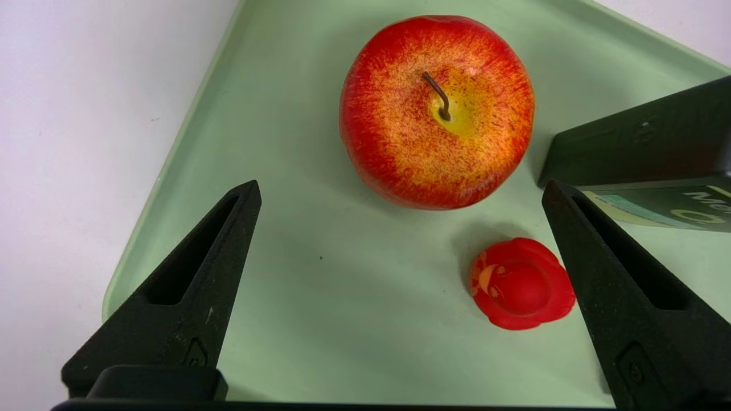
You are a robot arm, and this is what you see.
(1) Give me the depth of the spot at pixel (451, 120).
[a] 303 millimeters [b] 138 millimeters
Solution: [b] 138 millimeters
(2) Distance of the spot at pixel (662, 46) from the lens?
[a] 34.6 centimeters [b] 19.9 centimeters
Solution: [b] 19.9 centimeters
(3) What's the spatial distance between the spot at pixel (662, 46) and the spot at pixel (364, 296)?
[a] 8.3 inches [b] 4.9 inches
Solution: [a] 8.3 inches
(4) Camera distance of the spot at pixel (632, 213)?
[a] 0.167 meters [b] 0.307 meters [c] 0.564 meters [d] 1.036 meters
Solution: [a] 0.167 meters
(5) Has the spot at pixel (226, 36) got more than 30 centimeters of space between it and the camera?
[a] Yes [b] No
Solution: [b] No
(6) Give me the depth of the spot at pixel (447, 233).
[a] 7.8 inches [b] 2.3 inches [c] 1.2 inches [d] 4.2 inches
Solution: [a] 7.8 inches
